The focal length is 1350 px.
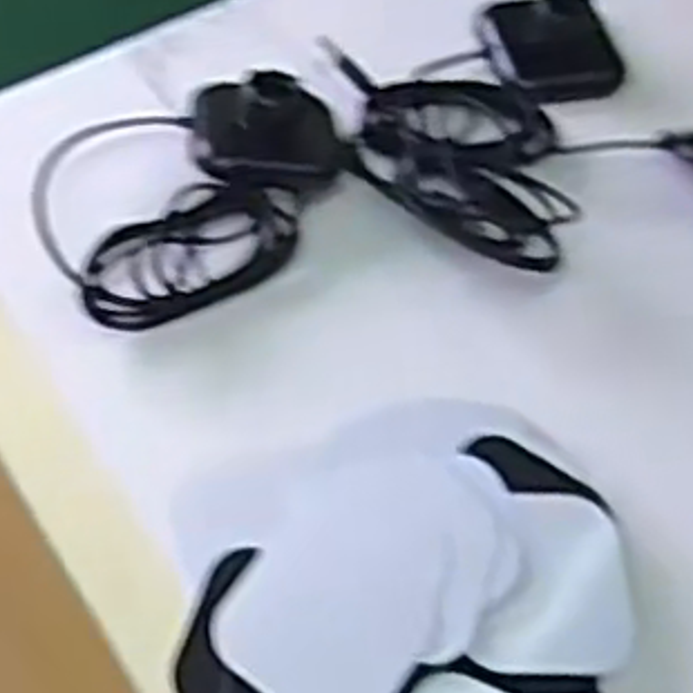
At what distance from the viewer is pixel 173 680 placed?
1.385 feet

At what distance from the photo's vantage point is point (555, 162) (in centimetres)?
56.1

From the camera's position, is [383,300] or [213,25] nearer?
[383,300]

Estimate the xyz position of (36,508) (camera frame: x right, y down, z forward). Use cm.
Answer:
(-10.2, 5.4, 44.6)

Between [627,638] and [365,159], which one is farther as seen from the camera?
[365,159]

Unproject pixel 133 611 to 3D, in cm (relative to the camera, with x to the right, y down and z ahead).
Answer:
(-6.8, 8.3, 43.2)

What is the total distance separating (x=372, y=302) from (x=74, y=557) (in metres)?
0.153

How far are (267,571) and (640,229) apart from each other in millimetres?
218

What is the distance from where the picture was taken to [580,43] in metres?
0.591

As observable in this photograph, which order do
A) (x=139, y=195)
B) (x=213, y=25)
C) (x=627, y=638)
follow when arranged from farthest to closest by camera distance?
(x=213, y=25) > (x=139, y=195) > (x=627, y=638)

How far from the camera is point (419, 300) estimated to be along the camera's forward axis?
1.719ft

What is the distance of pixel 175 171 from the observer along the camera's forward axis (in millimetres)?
508

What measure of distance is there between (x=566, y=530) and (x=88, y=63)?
27.1cm

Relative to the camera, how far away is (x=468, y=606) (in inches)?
17.27

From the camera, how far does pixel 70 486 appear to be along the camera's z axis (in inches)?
17.76

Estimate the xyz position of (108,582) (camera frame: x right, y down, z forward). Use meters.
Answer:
(-0.076, 0.075, 0.436)

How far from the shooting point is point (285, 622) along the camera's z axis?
0.434 metres

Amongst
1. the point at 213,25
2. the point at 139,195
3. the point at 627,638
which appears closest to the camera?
the point at 627,638

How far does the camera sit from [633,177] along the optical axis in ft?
1.830

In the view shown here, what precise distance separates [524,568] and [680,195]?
0.189 m

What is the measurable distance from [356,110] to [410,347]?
10.5 centimetres

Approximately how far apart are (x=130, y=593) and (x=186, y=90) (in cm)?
21.4
